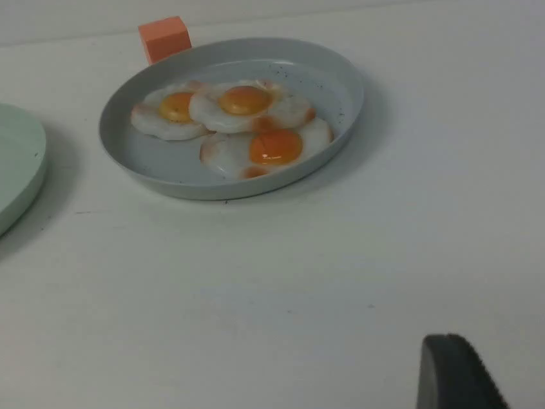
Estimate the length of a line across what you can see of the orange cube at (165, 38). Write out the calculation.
Actual size: about 3.9 cm
Edges: (144, 45), (187, 31)
Apparent size = sqrt((187 - 144)^2 + (45 - 31)^2) = 45 px
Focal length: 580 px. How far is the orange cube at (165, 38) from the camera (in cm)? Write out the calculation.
Distance = focal length * actual size / apparent size = 580 * 3.9 / 45 = 50.3 cm
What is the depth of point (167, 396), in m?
0.293
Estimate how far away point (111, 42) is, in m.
0.589
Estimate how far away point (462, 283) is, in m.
0.325
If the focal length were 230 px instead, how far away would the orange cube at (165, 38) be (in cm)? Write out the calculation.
Distance = focal length * actual size / apparent size = 230 * 3.9 / 45 = 19.9 cm
